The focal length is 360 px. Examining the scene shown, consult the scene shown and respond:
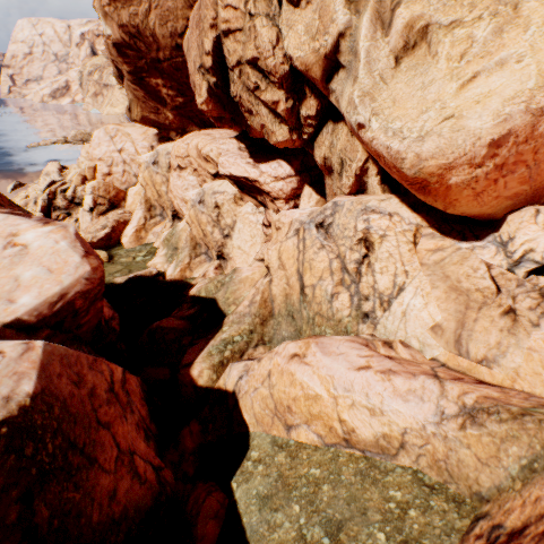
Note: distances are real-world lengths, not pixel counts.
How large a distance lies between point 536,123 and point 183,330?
676 inches

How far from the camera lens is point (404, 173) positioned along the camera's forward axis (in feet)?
37.2

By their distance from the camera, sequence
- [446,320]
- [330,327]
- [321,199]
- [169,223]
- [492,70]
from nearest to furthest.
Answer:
[492,70] → [446,320] → [330,327] → [321,199] → [169,223]

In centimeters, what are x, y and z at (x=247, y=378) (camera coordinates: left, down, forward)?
(89, 389, 1389)

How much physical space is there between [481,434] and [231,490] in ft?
23.9

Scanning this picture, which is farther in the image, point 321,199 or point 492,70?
point 321,199

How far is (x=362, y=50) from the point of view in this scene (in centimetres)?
1147

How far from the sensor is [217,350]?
53.8ft

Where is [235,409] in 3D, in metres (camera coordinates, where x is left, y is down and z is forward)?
(1.30, 5.02, 13.89)

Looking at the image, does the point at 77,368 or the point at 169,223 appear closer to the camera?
the point at 77,368

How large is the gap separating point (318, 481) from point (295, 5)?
16.9 meters

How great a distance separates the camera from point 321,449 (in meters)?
11.3

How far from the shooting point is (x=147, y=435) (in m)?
13.0

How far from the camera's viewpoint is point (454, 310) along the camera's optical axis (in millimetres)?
12363

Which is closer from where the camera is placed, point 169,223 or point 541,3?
point 541,3

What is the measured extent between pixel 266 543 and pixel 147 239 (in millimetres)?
32841

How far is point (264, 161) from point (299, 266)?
9.82 metres

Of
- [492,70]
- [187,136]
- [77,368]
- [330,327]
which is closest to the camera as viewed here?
[77,368]

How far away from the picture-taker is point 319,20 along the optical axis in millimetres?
12949

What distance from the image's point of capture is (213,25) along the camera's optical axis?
1680cm

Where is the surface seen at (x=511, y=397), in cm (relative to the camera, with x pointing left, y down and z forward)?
(-605, 312, 915)

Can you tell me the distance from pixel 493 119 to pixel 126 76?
30.1 m

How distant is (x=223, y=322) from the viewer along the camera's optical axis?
18.2 meters
